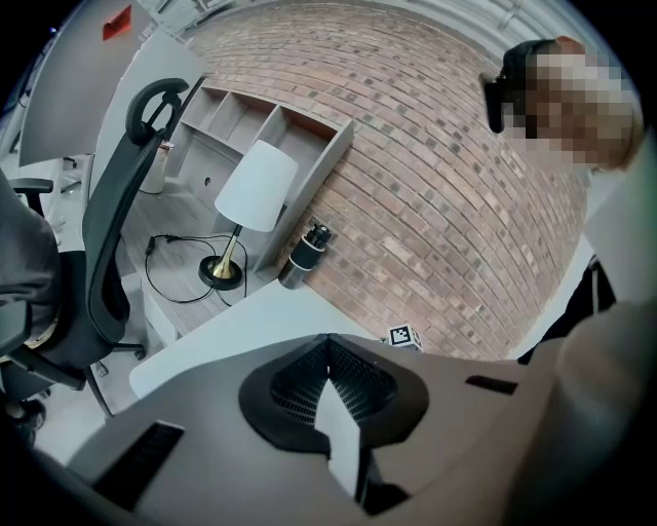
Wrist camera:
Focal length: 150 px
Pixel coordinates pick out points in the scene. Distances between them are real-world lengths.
Query: What distance is there between point (432,363) and point (234,166)? No need to be exact.
Result: About 866 millimeters.
Query: Please tell me whether point (318,240) or point (195,308) is farther from the camera.
Result: Point (318,240) sits farther back.
Query: If I'm looking through this camera, how far away is point (432,363)? No need to be exact.
Result: Looks like 61 millimeters.
Query: Report the point-to-point distance between point (195,308) and point (237,193). No need to be exact.
Result: roughly 279 millimeters
Query: Compared with point (335,242), is point (237,193) closer to the camera? (Y/N)
Result: Y
